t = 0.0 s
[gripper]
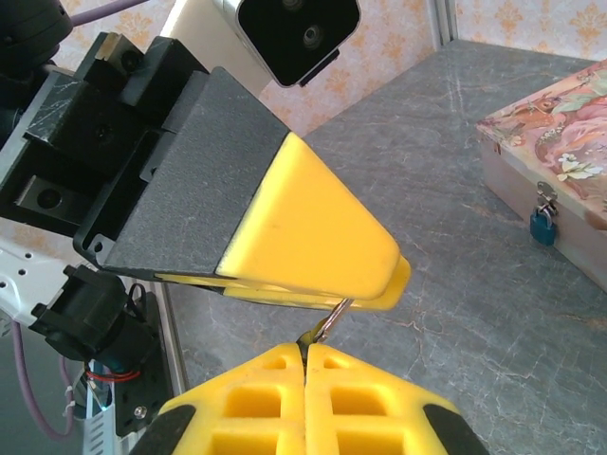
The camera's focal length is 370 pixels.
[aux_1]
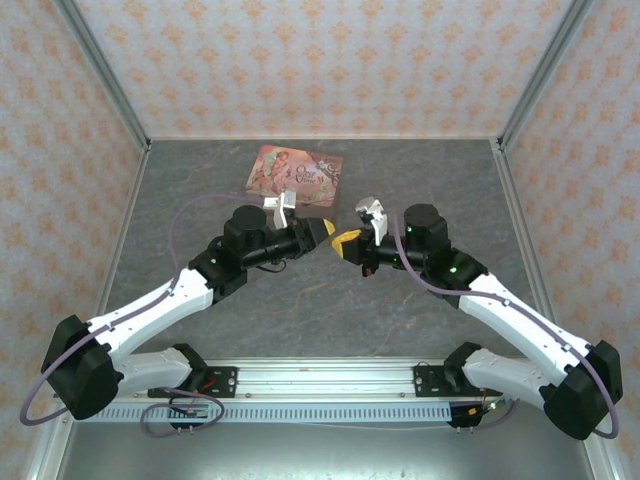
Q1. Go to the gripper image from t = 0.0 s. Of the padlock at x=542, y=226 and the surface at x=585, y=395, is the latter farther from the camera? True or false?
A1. False.

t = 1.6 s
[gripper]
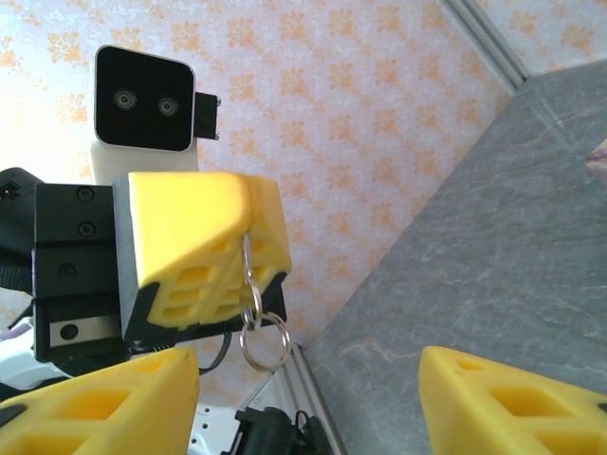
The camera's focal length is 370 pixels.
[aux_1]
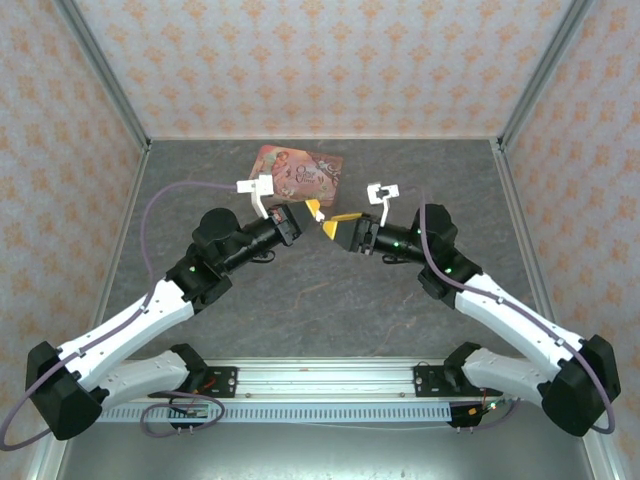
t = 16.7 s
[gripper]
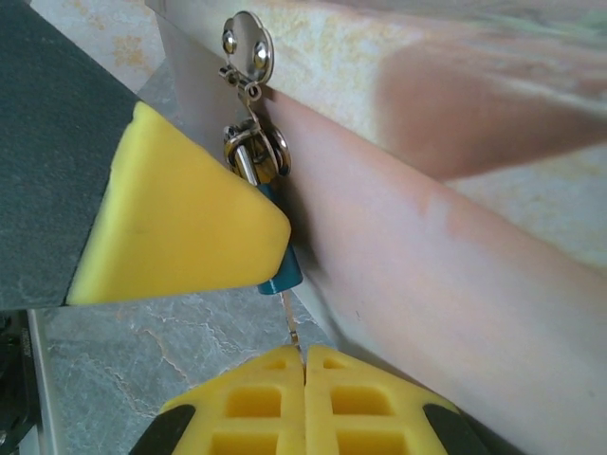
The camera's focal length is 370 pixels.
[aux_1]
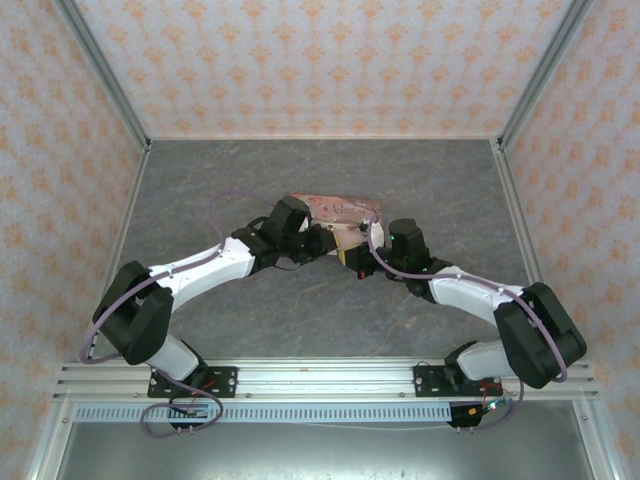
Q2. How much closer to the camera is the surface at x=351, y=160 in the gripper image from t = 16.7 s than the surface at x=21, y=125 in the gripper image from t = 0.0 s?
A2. 3.5 cm.

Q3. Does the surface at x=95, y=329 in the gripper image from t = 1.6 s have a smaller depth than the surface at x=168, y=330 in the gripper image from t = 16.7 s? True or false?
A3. True.

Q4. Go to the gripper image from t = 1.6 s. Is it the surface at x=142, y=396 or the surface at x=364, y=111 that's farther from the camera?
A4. The surface at x=364, y=111.

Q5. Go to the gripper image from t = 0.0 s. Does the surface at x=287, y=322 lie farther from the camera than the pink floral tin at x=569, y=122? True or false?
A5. True.

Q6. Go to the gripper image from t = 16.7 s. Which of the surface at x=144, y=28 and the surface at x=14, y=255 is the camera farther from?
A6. The surface at x=144, y=28.

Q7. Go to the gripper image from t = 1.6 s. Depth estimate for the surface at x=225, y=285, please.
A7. Approx. 11.9 cm.

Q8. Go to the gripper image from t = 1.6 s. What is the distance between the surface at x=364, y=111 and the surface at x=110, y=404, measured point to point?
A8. Approx. 71.9 cm.

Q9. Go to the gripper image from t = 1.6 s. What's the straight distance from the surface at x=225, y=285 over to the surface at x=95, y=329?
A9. Approx. 6.6 cm.

